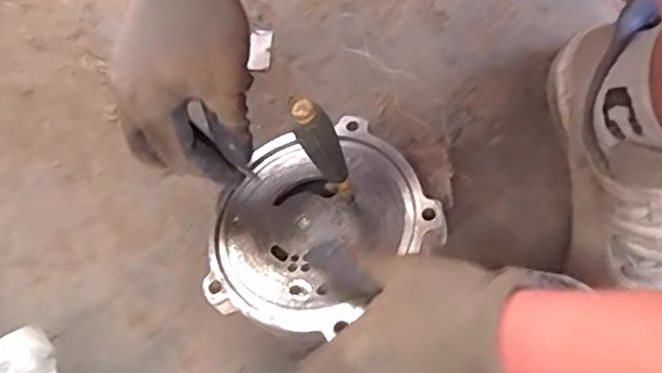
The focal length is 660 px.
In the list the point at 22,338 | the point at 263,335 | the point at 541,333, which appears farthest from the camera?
the point at 263,335

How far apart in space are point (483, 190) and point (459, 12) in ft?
0.577

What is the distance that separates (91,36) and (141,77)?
253 millimetres

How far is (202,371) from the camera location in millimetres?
519

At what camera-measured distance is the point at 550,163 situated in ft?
1.883

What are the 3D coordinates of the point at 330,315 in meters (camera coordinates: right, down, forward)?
(0.000, 0.087, 0.448)

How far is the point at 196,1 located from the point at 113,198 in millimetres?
234

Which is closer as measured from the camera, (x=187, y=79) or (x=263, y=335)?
(x=187, y=79)

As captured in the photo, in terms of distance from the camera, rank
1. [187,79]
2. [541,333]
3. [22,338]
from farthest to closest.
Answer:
1. [22,338]
2. [187,79]
3. [541,333]

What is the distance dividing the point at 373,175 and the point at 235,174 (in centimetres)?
10.4

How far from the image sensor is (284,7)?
62.3cm

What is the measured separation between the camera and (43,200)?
0.561 metres

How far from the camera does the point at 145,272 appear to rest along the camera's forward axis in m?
0.544

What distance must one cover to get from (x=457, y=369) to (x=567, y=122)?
0.259 meters

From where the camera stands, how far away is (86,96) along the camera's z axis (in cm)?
58.6

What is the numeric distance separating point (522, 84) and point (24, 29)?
0.460 metres

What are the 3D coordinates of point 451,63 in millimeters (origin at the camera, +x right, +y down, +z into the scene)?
(110, -113, 606)

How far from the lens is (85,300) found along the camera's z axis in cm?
53.6

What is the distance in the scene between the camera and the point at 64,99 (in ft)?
1.916

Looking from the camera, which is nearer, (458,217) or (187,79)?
(187,79)

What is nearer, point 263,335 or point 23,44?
point 263,335

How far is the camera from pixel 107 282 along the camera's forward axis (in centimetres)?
54.2

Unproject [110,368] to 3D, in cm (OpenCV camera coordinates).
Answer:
(-17.3, 14.3, 51.9)
